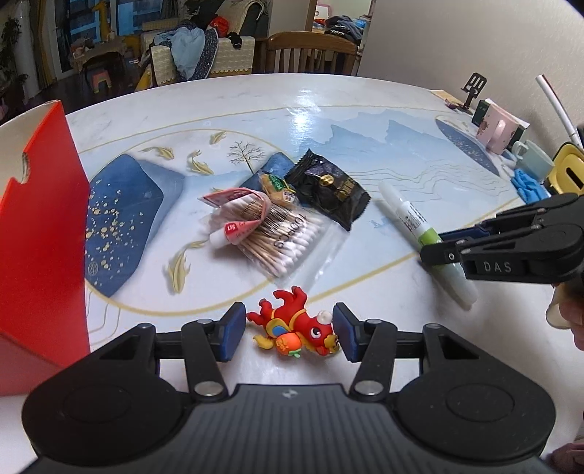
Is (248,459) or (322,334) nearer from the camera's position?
(248,459)

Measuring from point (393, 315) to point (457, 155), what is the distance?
1.185ft

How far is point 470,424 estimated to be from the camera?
0.039 m

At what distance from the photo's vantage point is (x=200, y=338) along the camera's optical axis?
8.7cm

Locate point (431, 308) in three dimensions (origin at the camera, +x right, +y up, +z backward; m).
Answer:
(0.118, -0.055, -0.201)

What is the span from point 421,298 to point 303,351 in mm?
110

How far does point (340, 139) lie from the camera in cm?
34.6

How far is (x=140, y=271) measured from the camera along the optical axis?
0.188 metres

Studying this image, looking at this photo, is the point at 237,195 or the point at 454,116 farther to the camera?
the point at 454,116

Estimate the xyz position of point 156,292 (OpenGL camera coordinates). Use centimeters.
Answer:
(-9.7, -3.6, -18.0)

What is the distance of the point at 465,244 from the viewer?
6.32 inches

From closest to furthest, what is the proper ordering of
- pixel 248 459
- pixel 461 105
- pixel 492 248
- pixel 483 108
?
1. pixel 248 459
2. pixel 492 248
3. pixel 483 108
4. pixel 461 105

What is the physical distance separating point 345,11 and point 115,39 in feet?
11.108

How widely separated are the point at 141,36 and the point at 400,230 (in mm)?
4461

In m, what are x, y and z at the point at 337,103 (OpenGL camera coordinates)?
(0.085, 0.248, -0.434)

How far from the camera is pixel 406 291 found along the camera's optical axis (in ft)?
0.684

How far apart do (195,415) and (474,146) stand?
2.018ft

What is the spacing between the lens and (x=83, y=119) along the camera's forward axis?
0.331 m

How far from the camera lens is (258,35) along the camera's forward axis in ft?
5.114

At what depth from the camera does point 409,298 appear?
0.205 metres

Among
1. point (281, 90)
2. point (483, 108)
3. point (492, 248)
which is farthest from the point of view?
point (483, 108)

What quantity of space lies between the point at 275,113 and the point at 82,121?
331 mm
